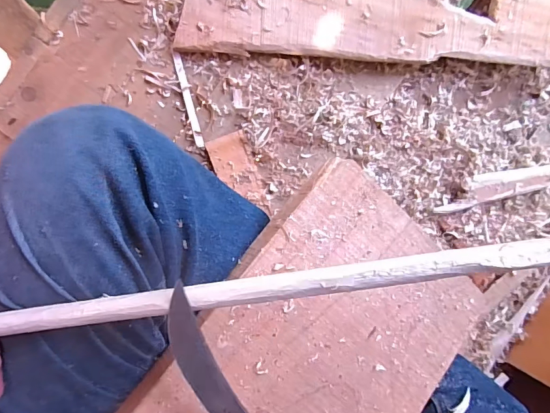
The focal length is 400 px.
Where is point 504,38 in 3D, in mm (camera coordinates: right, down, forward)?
(264, -194, 496)

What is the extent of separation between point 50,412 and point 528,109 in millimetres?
625

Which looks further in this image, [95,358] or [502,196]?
[502,196]

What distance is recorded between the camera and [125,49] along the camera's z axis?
44.3 cm

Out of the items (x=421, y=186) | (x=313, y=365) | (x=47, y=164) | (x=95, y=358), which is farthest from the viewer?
(x=421, y=186)

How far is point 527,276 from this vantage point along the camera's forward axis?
560mm

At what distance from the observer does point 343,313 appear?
0.32 m

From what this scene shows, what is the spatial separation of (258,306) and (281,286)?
0.315 ft

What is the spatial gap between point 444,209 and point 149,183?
0.40m

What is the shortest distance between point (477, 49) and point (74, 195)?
0.47 meters

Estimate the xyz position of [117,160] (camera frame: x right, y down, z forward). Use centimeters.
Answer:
(-9.4, -2.7, 23.3)

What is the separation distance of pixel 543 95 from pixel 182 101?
0.47 meters

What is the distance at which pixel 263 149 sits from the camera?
0.49 meters

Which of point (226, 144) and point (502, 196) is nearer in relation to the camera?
point (226, 144)

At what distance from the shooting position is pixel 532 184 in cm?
54.1

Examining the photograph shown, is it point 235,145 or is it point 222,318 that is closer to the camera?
point 222,318

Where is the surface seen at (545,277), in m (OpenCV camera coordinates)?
(0.354, 0.095, 0.562)

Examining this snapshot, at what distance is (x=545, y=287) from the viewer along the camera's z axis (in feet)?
1.84

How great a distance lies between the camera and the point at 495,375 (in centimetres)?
54.5

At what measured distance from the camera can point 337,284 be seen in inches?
7.97

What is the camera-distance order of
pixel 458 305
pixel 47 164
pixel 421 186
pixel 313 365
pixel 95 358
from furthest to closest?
pixel 421 186 → pixel 458 305 → pixel 313 365 → pixel 95 358 → pixel 47 164

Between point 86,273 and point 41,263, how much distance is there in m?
0.03

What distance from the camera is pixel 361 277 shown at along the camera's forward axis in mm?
203
